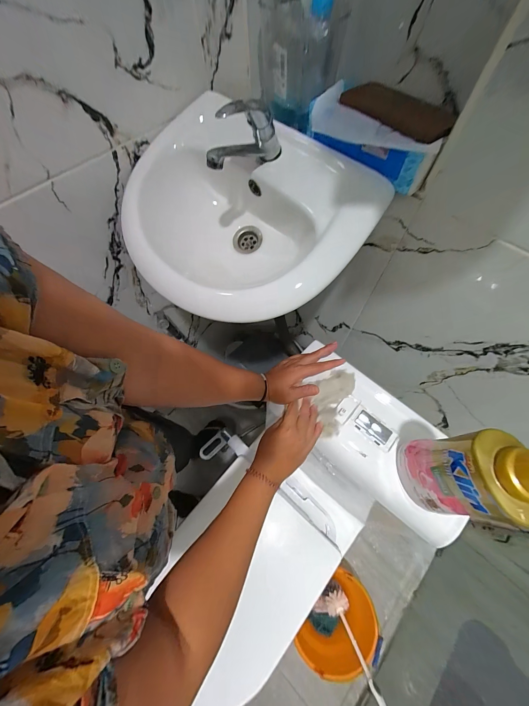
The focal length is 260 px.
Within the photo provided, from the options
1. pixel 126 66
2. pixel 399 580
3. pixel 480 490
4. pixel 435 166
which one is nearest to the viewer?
pixel 480 490

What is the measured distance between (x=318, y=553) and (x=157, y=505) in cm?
49.8

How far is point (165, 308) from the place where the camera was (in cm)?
76.2

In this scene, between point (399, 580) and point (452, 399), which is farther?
point (399, 580)

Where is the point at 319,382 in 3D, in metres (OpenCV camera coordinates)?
(0.103, 0.055, 0.490)

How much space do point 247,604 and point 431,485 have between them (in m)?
0.56

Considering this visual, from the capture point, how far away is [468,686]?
2.800ft

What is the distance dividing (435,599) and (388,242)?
122.5 centimetres

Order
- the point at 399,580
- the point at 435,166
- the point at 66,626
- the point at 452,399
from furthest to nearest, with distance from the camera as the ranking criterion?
1. the point at 399,580
2. the point at 452,399
3. the point at 435,166
4. the point at 66,626

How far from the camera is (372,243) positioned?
0.48 metres

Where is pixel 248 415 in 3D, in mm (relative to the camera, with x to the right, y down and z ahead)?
(-70, 280, 1173)

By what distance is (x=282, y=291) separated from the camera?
372 mm

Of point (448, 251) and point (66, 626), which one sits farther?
point (448, 251)

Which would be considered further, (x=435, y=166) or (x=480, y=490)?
(x=435, y=166)

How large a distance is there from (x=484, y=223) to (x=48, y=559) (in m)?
0.56

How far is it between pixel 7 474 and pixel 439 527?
535 mm

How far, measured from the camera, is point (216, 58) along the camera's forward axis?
429mm

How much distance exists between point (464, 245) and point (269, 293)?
291mm

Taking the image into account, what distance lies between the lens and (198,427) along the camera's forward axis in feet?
3.80

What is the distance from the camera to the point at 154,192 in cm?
50.0

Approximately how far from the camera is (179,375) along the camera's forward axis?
1.097 feet

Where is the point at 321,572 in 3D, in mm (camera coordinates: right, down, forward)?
(134, 521, 622)

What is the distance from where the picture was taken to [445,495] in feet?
1.06
